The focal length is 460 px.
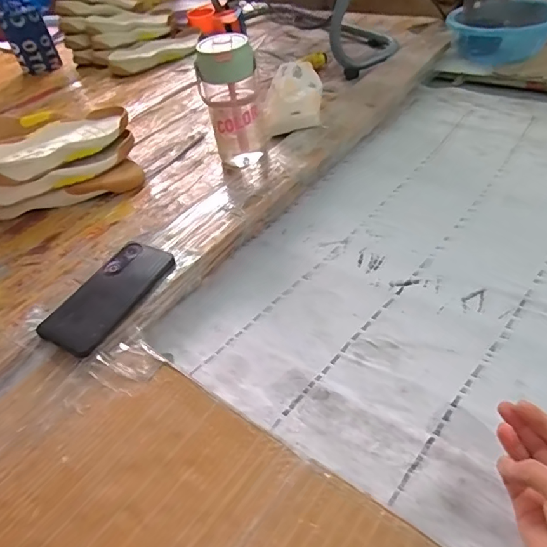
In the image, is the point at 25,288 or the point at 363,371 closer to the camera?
the point at 363,371

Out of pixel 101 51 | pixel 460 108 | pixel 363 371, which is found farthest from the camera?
pixel 101 51

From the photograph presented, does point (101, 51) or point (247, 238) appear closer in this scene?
point (247, 238)

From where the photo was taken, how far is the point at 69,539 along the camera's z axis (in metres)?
0.38

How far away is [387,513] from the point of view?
359mm

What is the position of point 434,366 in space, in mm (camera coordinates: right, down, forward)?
(172, 99, 487)

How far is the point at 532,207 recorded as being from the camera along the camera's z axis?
0.66 metres

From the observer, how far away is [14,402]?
480mm

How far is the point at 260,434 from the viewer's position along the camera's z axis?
419mm

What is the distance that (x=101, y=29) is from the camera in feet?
4.04

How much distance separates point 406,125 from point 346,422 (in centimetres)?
62.8

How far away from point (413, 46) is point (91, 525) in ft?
3.36

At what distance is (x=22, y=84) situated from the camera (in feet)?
4.01

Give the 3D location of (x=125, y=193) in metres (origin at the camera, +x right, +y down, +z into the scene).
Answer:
(-0.239, -0.130, 0.738)

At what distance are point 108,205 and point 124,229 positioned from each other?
75mm

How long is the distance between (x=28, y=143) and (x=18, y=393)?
0.43 m

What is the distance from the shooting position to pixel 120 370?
1.608 ft

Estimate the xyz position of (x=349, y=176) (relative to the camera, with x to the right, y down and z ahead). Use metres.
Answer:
(0.132, -0.167, 0.788)

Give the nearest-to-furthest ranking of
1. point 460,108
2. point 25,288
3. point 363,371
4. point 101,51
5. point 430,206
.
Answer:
point 363,371 → point 25,288 → point 430,206 → point 460,108 → point 101,51

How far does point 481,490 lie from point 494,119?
0.69m

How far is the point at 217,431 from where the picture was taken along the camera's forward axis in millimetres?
424

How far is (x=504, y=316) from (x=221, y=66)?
1.630 feet

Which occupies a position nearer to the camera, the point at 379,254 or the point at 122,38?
the point at 379,254
